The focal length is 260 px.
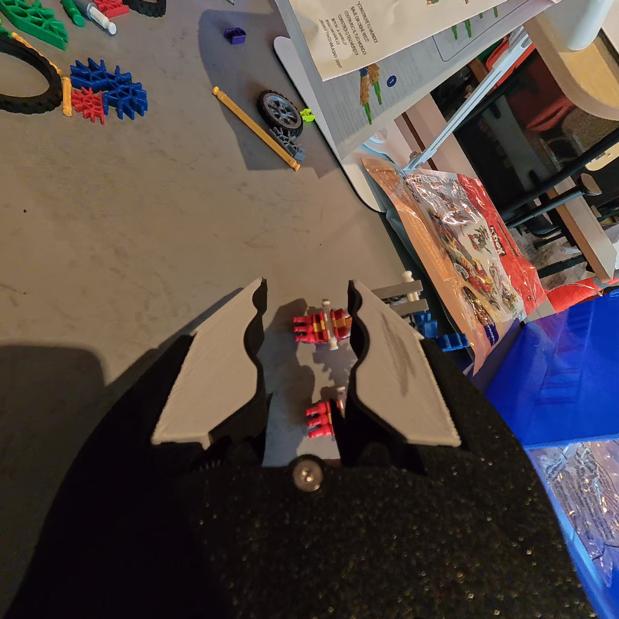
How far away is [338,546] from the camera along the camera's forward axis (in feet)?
0.139

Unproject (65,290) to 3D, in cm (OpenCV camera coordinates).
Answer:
(-11.4, -0.9, 12.1)

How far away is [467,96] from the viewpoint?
142.8 centimetres

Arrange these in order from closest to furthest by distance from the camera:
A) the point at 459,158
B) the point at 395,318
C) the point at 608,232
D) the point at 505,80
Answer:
the point at 395,318
the point at 459,158
the point at 505,80
the point at 608,232

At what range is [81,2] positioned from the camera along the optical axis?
166mm

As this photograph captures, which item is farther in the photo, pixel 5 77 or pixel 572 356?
pixel 572 356

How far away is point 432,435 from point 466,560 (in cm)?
2.4

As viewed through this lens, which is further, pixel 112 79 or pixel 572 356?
pixel 572 356

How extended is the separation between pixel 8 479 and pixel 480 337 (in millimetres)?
324

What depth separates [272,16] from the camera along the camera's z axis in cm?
29.8

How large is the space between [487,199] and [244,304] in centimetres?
54.6

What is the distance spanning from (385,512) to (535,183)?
1.438 m

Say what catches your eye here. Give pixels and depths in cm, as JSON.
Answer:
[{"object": "tiny purple clip", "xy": [235, 35], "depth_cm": 24.1}, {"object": "yellow rod", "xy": [256, 129], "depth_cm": 21.7}, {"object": "blue bin", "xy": [563, 375], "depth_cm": 22.1}, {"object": "small tyred wheel", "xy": [280, 112], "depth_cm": 24.3}, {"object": "crinkled plastic parts bag", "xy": [462, 247], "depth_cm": 34.2}]

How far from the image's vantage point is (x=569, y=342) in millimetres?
264

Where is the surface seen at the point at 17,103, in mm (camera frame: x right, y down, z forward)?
(-147, -103, 131)

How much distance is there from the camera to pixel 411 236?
0.259 m

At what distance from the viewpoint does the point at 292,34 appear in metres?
0.199

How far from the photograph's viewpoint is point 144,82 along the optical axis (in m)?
0.180
